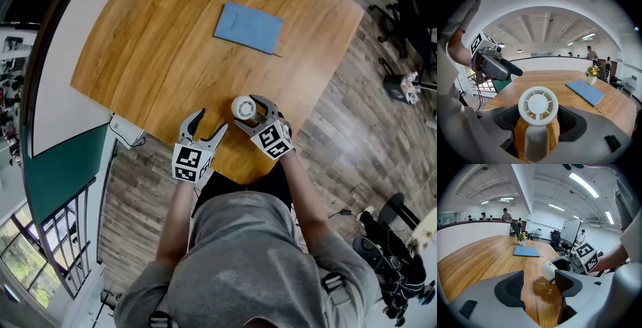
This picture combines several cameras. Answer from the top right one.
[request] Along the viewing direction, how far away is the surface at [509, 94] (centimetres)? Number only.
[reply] 25.5
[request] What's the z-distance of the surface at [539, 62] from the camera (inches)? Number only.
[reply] 31.7
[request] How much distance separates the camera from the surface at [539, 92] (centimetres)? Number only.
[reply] 10.8
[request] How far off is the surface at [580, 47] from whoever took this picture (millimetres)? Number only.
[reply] 3930
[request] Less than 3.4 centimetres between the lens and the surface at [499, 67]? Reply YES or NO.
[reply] NO
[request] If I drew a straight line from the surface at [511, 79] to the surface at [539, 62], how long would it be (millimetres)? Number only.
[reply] 664
